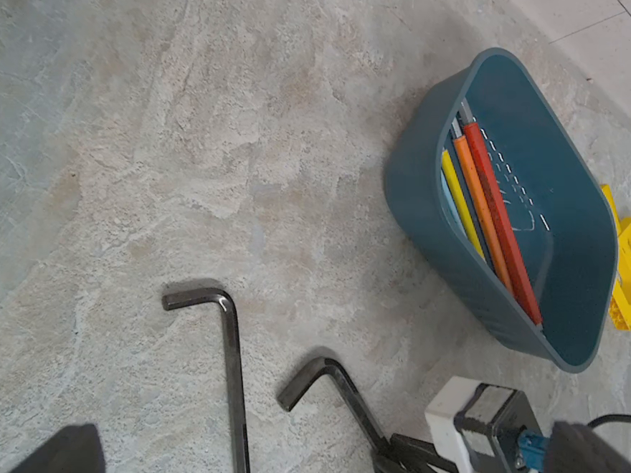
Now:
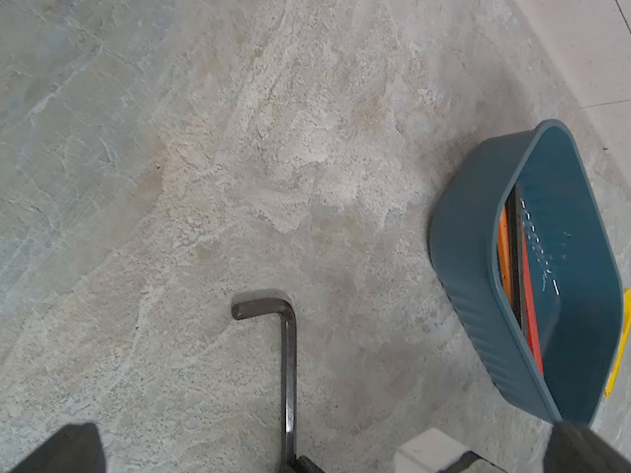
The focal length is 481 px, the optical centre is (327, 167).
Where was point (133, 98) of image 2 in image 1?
[34, 113]
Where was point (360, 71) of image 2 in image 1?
[283, 46]
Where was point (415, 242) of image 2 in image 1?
[375, 205]
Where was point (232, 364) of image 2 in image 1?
[188, 354]
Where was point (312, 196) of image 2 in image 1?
[249, 178]
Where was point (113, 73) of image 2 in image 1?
[9, 92]
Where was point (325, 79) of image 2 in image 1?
[245, 60]
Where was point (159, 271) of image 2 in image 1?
[92, 275]
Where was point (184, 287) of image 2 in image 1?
[122, 287]
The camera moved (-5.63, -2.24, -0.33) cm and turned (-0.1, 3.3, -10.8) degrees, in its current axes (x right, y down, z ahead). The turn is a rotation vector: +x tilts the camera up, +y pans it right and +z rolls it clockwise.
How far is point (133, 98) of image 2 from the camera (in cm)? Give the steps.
Match in image 1: (34, 113)
Lens distortion: small
Corrected for the turn = (34, 113) rotated by (0.1, -3.3, 10.8) degrees = (11, 51)
Shift in x = 11 - 133 = -122 px
Pixels from centre = 11 - 327 = -316 px
Depth = (focal length · move right - pixels from centre · move ahead) / shift = (481 · (-5.63) - (-316) · (-0.33)) / (-122) = (-2708.03 - 104.28) / (-122) = -2812.31 / (-122) = 23.1 cm
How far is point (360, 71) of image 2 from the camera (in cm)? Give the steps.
Match in image 1: (283, 46)
Lens distortion: small, but non-square pixels can throw off triangulation
Estimated depth ≈ 33.2 cm
